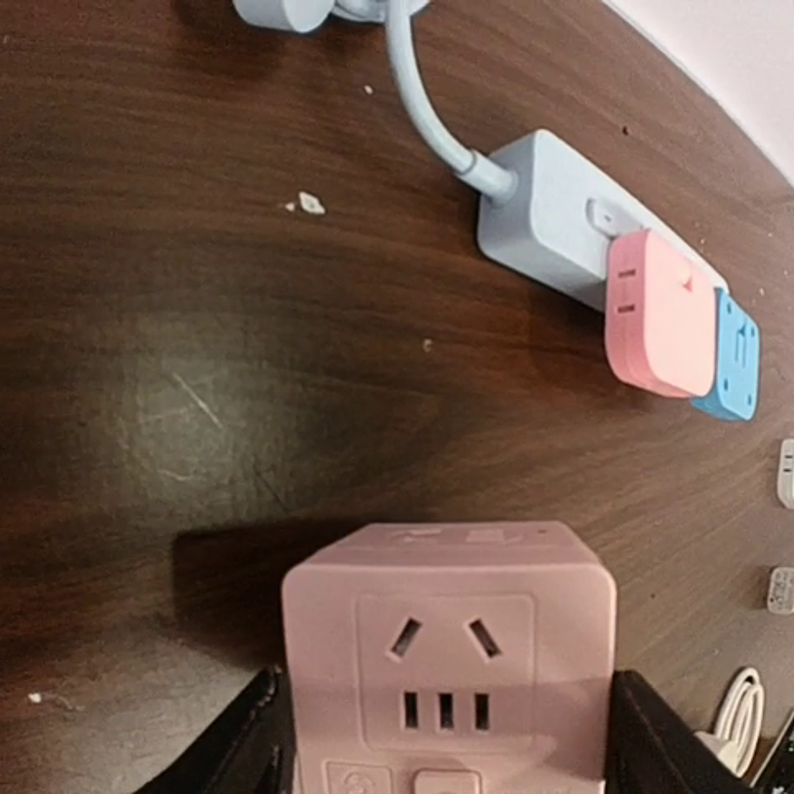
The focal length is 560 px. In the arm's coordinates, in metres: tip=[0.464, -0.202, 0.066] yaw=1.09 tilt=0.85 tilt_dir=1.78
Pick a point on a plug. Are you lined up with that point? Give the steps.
Plug: pixel (452, 645)
Spot straight below the gripper: (449, 702)
Offset right in the image ≈ -0.009 m
Offset up in the image ≈ 0.017 m
Image right, in the arm's axes = (cos(yaw), sin(yaw)) = (cos(1.09), sin(1.09)) = (0.462, 0.887)
Image up, in the arm's axes = (-sin(yaw), cos(yaw)) = (-0.887, 0.462)
Move = offset right · image right + offset up · image up = -0.009 · (0.462, 0.887) + 0.017 · (-0.887, 0.462) = (-0.019, 0.000) m
New position = tip + move = (0.464, -0.202) + (-0.019, 0.000) = (0.445, -0.202) m
Length of the move = √((-0.019)² + 0.000²) = 0.019 m
Lined up (within 0.02 m)? 0.019 < 0.02, so yes
